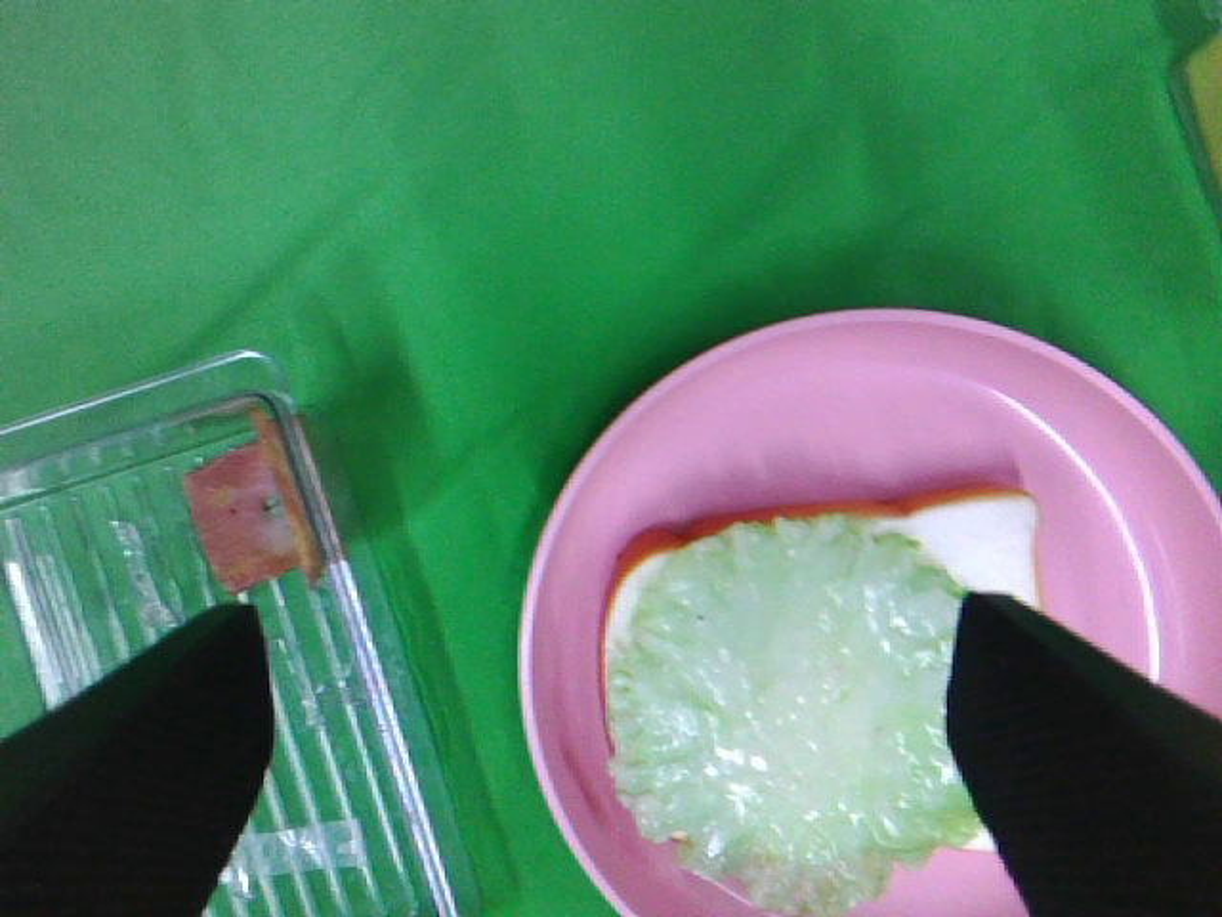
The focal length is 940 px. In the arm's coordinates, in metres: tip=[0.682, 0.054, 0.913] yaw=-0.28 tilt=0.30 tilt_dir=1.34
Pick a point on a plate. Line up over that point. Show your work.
Plate: pixel (863, 402)
Going straight down, the gripper lands at: (603, 490)
Offset right in the picture ≈ 0.079 m
Offset up in the picture ≈ 0.028 m
Picture right, in the arm's axes = (cos(yaw), sin(yaw)) = (cos(-0.28), sin(-0.28)) = (0.961, -0.276)
Picture up, in the arm's axes = (-sin(yaw), cos(yaw)) = (0.276, 0.961)
Move = offset right × picture right + offset up × picture up = 0.079 × (0.961, -0.276) + 0.028 × (0.276, 0.961) = (0.084, 0.005) m
Target = tip + move = (0.682, 0.054) + (0.084, 0.005) = (0.766, 0.059) m
Distance to move = √(0.084² + 0.005²) = 0.084 m
Already lined up (within 0.02 m)? 0.084 ≥ 0.02, so no
